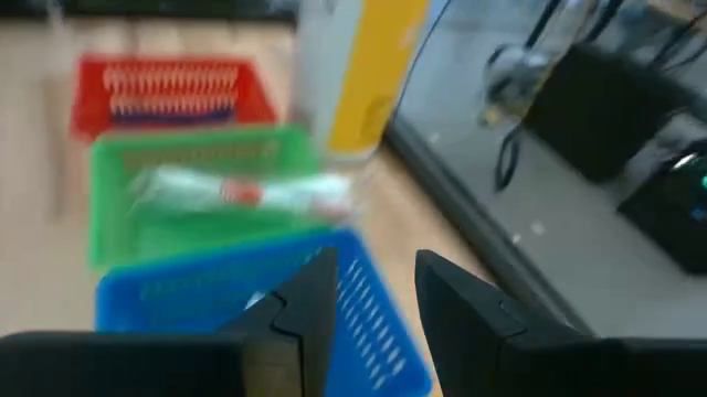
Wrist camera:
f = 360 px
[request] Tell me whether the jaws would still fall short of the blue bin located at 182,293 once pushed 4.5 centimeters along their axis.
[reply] yes
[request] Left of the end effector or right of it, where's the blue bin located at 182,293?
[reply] Easy: left.
